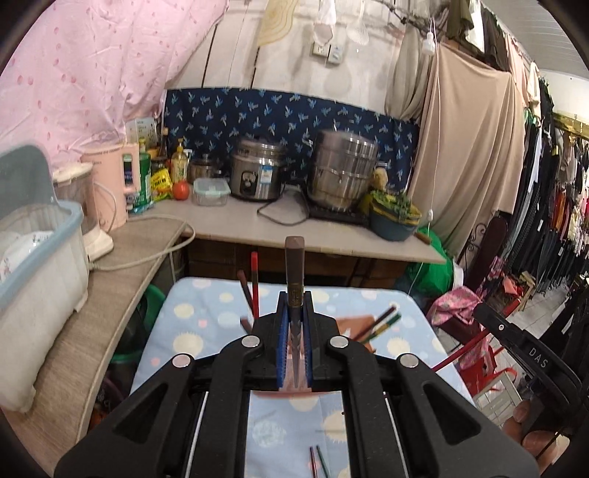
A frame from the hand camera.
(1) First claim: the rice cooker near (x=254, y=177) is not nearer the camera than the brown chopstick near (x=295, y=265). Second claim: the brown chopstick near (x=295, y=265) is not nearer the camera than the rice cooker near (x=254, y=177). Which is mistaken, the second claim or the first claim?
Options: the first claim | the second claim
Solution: the second claim
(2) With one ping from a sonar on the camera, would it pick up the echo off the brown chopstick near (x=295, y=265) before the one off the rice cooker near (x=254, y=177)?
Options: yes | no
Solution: yes
